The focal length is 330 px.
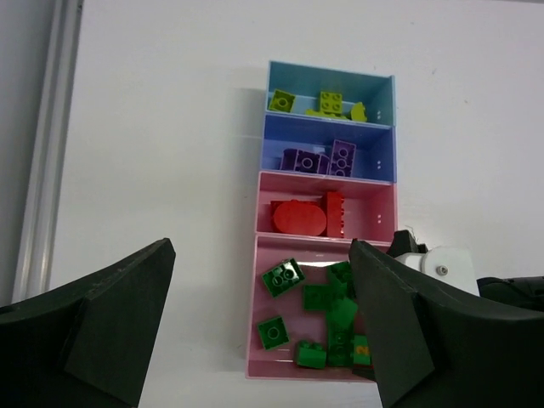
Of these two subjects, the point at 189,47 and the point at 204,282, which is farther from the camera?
the point at 189,47

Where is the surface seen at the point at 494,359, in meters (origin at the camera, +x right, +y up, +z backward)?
(0.036, -0.026, -0.055)

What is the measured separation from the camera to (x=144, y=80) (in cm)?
47.2

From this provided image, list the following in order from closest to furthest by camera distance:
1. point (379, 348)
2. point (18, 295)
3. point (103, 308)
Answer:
point (103, 308) < point (379, 348) < point (18, 295)

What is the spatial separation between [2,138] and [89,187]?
0.143 meters

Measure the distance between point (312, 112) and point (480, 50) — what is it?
33.8 cm

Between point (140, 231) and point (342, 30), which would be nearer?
point (140, 231)

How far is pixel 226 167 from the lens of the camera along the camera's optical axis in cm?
45.6

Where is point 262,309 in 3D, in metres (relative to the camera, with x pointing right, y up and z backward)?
(-0.016, -0.132, -0.416)

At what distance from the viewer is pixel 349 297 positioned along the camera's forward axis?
1.348ft

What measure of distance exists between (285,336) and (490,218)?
1.135 ft

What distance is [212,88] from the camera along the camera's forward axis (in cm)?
48.1

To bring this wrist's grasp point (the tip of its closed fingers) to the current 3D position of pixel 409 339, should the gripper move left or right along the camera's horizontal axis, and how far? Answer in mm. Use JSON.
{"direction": "right", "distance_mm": 41}

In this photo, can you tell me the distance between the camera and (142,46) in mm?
484

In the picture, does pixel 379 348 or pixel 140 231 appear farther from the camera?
pixel 140 231

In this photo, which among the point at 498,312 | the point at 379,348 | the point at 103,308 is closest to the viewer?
the point at 498,312

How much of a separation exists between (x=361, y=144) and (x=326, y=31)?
20.3 cm

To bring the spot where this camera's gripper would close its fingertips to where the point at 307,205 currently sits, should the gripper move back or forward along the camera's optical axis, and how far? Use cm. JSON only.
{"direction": "forward", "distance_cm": 24.7}

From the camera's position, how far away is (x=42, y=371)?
0.217ft

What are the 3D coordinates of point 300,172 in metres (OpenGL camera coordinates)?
(0.029, 0.037, -0.390)

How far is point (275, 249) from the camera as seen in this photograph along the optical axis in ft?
1.421

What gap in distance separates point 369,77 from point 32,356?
45.8 cm

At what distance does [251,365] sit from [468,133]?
1.511 ft

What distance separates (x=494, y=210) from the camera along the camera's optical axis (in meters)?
0.488

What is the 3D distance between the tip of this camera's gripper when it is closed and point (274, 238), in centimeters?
23.0

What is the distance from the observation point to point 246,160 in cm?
46.2

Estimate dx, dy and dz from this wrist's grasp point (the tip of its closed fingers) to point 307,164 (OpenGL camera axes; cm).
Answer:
(4.8, 7.0, -28.4)
